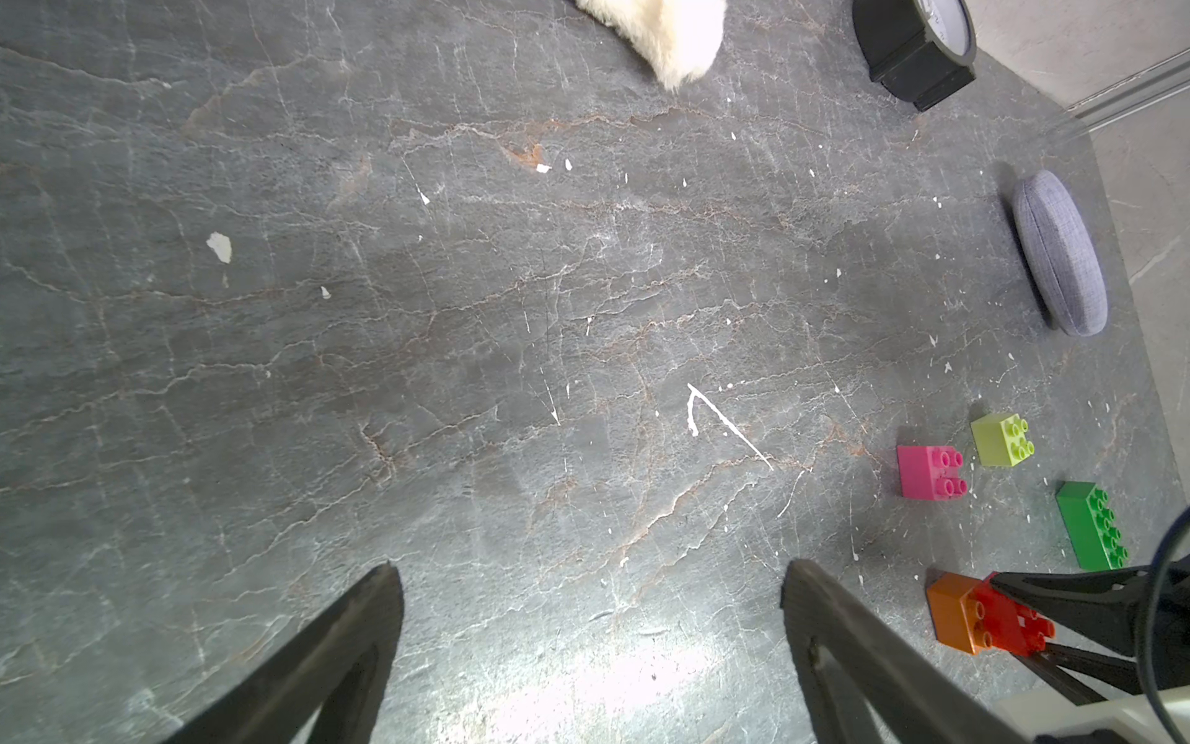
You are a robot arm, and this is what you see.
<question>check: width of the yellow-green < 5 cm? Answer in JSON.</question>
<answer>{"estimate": true}</answer>
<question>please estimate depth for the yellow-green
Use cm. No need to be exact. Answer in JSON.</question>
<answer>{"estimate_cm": 31}</answer>
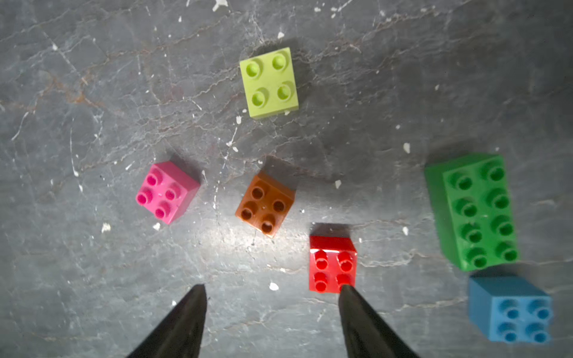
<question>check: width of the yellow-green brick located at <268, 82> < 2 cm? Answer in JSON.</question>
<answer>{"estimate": false}</answer>
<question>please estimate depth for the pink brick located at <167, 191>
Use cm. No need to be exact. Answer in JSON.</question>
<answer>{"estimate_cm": 14}</answer>
